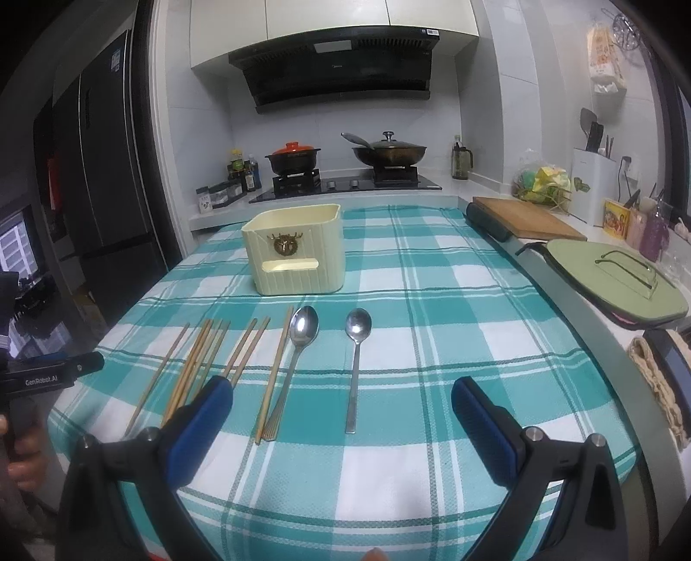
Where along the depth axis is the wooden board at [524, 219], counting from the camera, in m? 0.490 m or so.
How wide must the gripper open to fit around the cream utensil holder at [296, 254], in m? Close to 0.159 m.
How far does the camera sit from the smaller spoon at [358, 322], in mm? The depth is 348 mm.
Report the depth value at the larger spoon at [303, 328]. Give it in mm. The larger spoon at [303, 328] sits about 349 mm away.
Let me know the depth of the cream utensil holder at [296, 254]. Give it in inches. It's about 16.2 in away.
